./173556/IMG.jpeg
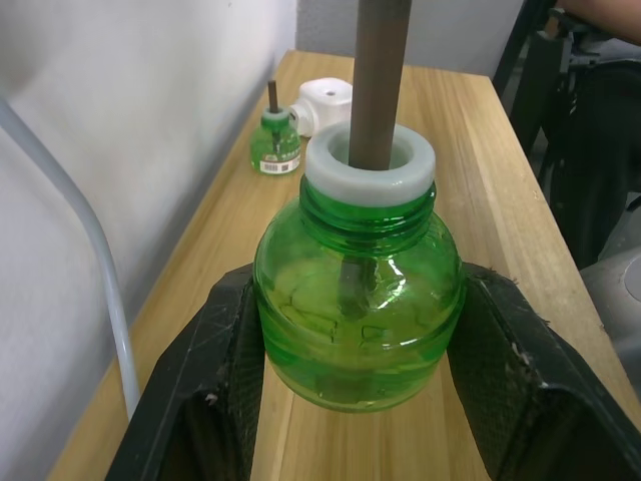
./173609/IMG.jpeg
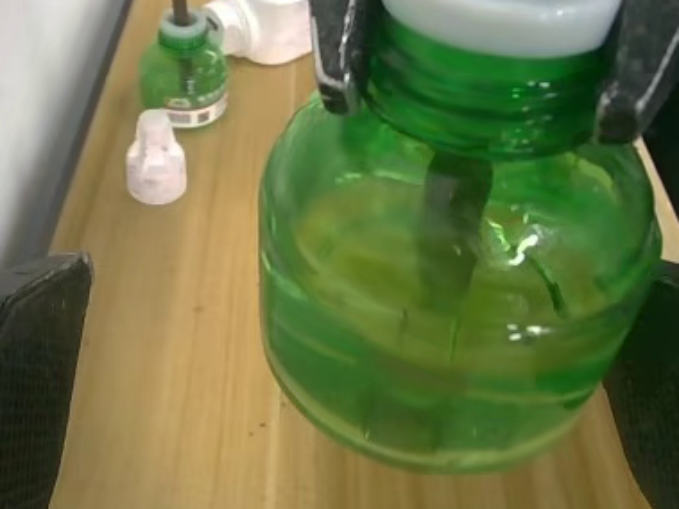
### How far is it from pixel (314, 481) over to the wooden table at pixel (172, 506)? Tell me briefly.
It's about 5.0cm.

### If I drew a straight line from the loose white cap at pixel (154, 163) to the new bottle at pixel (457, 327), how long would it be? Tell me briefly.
I'd say 24.9cm.

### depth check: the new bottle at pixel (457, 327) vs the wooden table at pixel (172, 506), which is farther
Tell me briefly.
The wooden table is further.

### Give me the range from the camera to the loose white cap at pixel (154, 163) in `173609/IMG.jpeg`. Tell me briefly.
Roughly 30.6cm from the viewpoint.

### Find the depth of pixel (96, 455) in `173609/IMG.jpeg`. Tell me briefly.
It's 24.8cm away.

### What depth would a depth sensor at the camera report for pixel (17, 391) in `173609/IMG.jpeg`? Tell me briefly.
Depth: 7.0cm.

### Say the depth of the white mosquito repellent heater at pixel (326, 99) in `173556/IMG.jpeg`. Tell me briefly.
It's about 36.7cm away.

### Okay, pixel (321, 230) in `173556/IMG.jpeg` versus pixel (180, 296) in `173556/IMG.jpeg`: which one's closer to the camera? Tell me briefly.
Pixel (321, 230) in `173556/IMG.jpeg` is the nearer one.

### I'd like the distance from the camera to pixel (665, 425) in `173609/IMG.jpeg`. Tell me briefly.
I'd estimate 8.3cm.

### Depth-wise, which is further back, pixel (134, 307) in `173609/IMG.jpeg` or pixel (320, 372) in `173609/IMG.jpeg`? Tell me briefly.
My answer is pixel (134, 307) in `173609/IMG.jpeg`.

